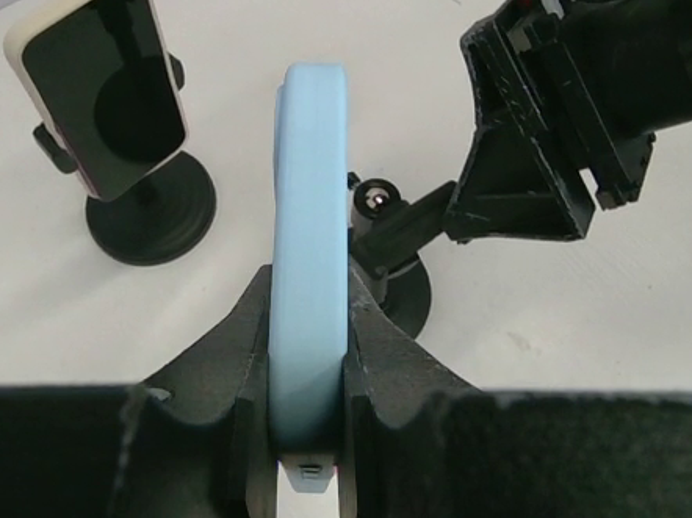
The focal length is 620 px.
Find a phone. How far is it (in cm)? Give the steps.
Pixel: (88, 57)
Endpoints: (44, 120), (167, 53)
Span in the image = √((167 - 44)² + (120 - 53)²) = 140 px
True span ≈ 7.4 cm
Depth = focal length · true span / span in the image = 620 · 7.4 / 140 = 32.8 cm
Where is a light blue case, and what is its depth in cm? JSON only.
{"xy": [307, 337], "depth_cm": 9.8}
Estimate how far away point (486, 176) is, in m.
0.286
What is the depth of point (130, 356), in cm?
48.0
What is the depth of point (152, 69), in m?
0.338
